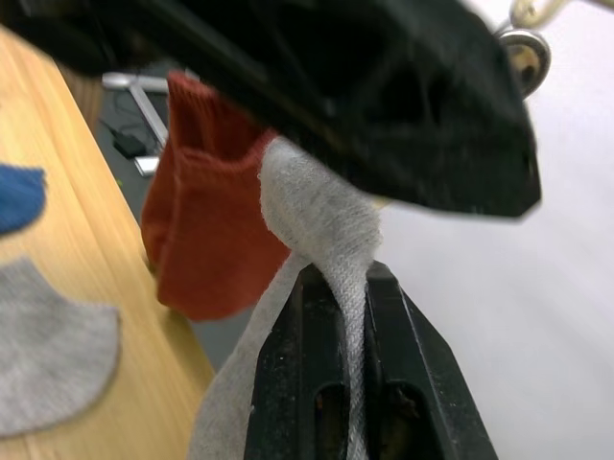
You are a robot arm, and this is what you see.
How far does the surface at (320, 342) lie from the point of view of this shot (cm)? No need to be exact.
Roughly 6 cm from the viewpoint.
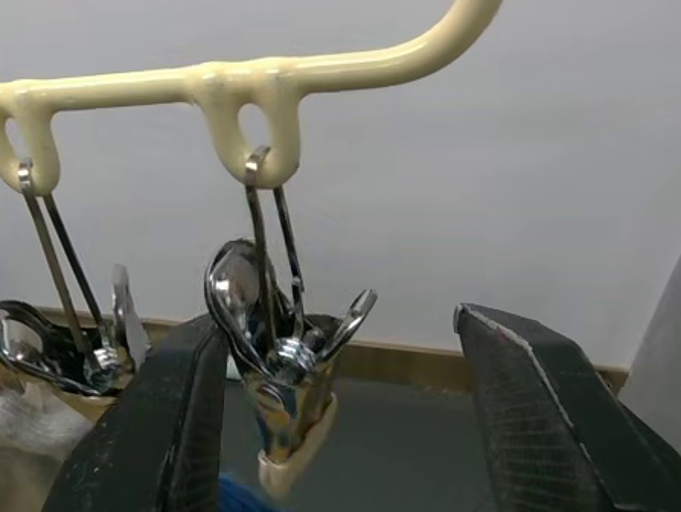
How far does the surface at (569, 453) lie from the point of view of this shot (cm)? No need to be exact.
Roughly 7 cm from the viewpoint.
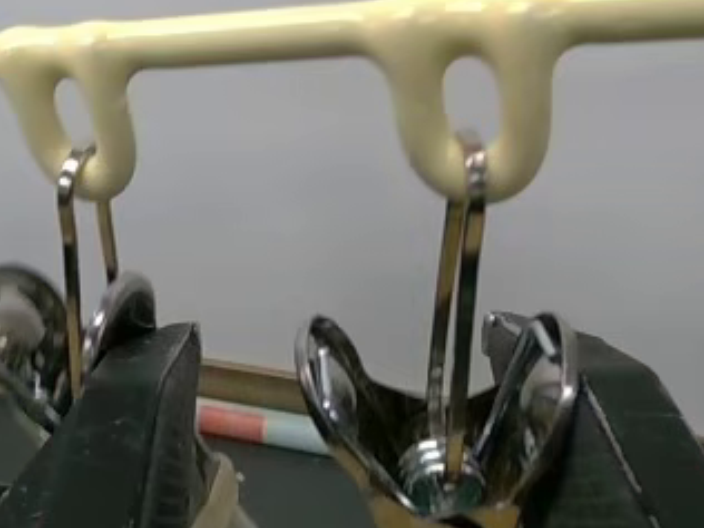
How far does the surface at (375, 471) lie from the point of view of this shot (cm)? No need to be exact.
Roughly 9 cm from the viewpoint.
